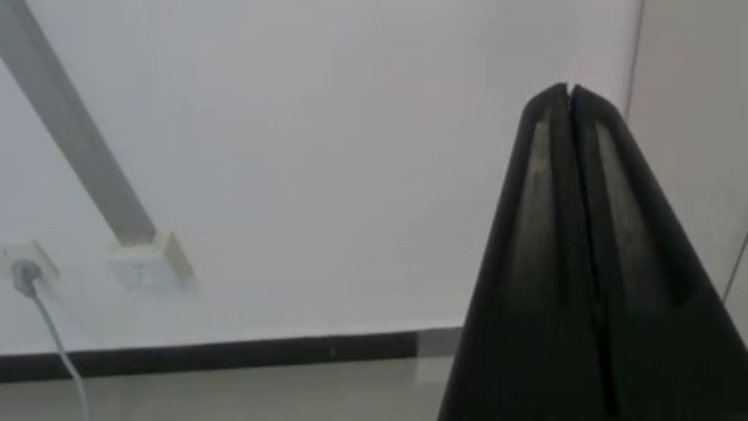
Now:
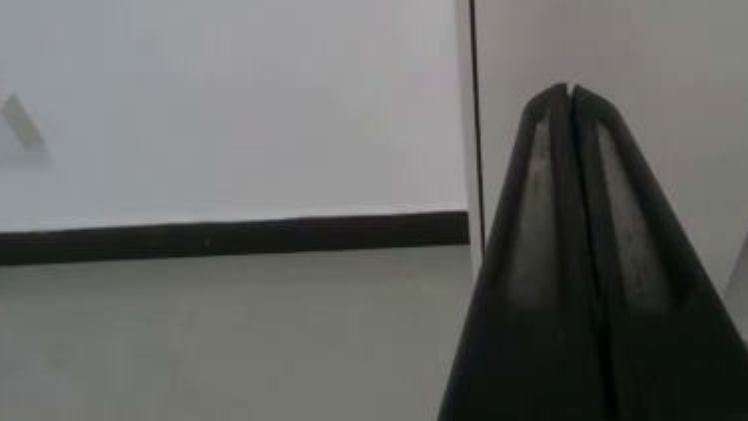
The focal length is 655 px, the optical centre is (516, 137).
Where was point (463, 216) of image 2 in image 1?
hidden
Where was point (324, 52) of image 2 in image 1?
[484, 196]
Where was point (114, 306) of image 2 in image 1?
[253, 417]
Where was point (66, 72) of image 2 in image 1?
[231, 217]
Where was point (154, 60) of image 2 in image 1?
[318, 205]
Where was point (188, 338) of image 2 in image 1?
out of view
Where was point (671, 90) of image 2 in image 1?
out of view
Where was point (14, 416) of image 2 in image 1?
out of view
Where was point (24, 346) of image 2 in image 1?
out of view
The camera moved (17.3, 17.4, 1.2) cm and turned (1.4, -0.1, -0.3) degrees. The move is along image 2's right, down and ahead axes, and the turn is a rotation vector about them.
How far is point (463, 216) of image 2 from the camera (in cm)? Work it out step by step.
Same point in image 1: hidden, so can't triangulate
Depth by eye ≈ 88.3 cm
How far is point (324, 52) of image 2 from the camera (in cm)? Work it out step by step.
Same point in image 1: (484, 196)
Lens distortion: small
Corrected for the turn = (484, 196) rotated by (-1.4, 0.1, 0.3) degrees = (485, 212)
Parallax in x = 485 − 324 = 161 px
Pixels from centre = 485 − 516 = -31 px
Depth = (focal length × move right − pixels from centre × move ahead) / parallax = (655 × 17.3 − (-31) × 1.2) / 161 = (11331.5 − (-37.2)) / 161 = 11368.7 / 161 = 70.6 cm
